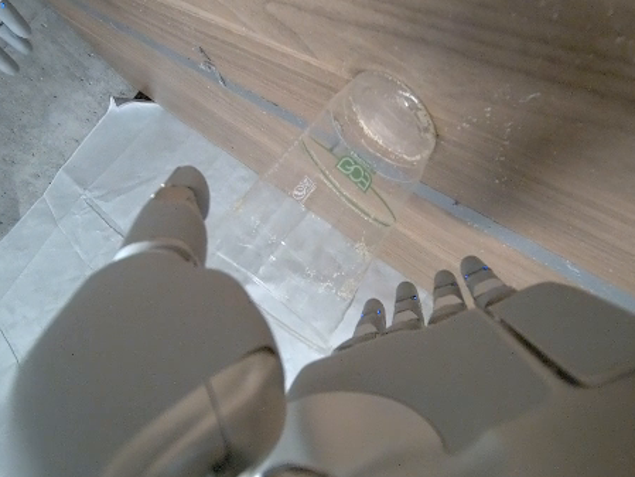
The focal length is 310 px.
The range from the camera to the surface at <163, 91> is 0.623 metres.
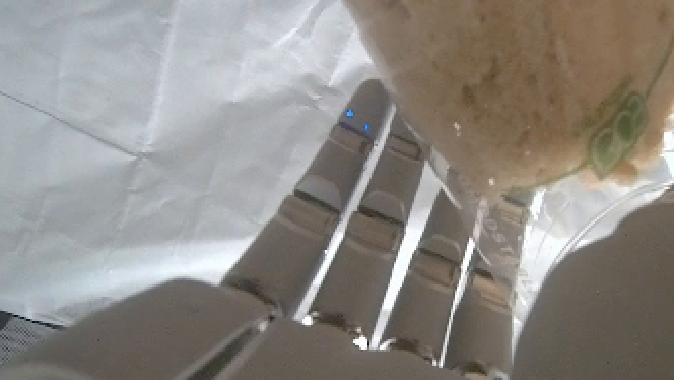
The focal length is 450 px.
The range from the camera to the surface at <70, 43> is 0.624 metres.
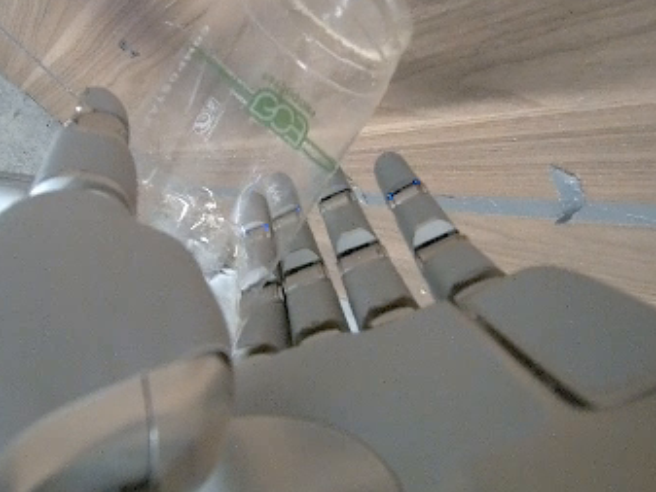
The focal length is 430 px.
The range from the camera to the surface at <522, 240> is 0.340 metres.
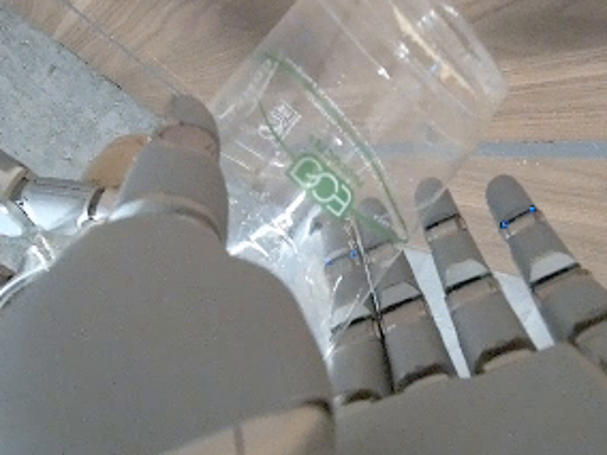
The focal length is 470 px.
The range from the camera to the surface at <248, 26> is 0.405 metres.
